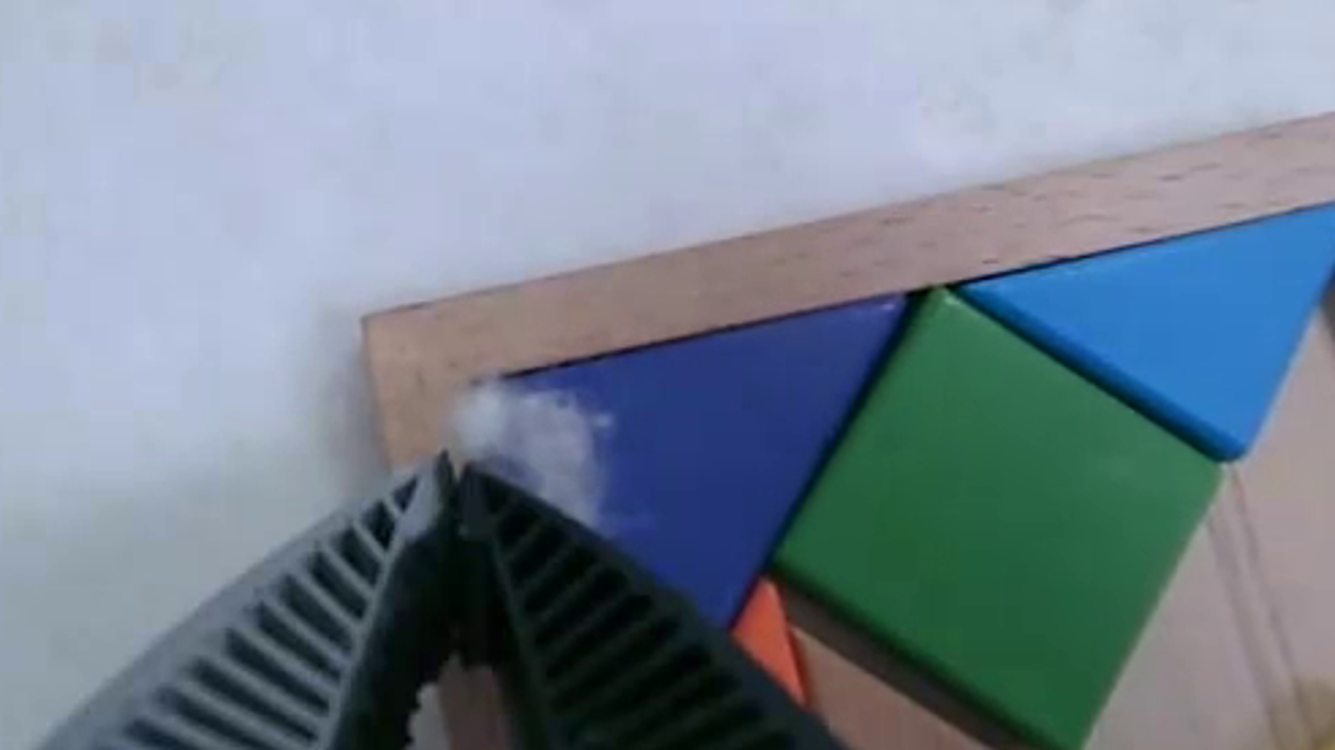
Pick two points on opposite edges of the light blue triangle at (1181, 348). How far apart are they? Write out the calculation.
Physical size ~ 2.3 cm
Edge pixels: (1158, 243), (1203, 450)
Apparent size = sqrt((1203 - 1158)**2 + (450 - 243)**2) = 212 px
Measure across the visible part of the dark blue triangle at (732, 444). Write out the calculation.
Physical size ~ 2.4 cm
Edge pixels: (709, 336), (760, 572)
Apparent size = sqrt((760 - 709)**2 + (572 - 336)**2) = 241 px
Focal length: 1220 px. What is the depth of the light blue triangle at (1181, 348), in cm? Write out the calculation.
Distance from the camera = focal length * physical size / apparent size = 1220 * 2.3 / 212 = 13.2 cm
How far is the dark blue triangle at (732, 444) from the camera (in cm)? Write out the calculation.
Distance from the camera = focal length * physical size / apparent size = 1220 * 2.4 / 241 = 12.1 cm
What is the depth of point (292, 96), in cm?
14.1
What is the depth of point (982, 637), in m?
0.123
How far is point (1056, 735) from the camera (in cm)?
12.0
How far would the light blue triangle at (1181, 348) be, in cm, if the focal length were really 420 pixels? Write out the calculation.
Distance from the camera = focal length * physical size / apparent size = 420 * 2.3 / 212 = 4.6 cm
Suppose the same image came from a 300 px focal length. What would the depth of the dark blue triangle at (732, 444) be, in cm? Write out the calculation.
Distance from the camera = focal length * physical size / apparent size = 300 * 2.4 / 241 = 3.0 cm
